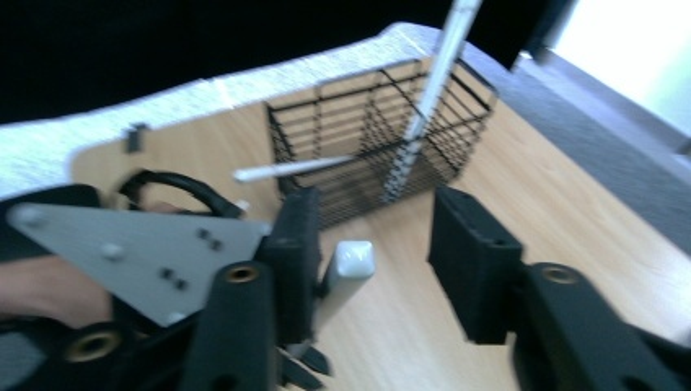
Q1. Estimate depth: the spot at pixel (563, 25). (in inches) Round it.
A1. 64 inches

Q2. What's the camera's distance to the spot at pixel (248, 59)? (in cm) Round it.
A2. 131 centimeters

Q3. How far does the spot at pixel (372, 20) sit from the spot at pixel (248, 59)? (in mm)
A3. 557 millimeters

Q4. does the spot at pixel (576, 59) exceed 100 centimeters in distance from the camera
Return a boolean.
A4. True

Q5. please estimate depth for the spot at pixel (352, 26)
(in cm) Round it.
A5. 146 centimeters

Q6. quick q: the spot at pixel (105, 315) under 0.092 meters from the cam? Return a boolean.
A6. False

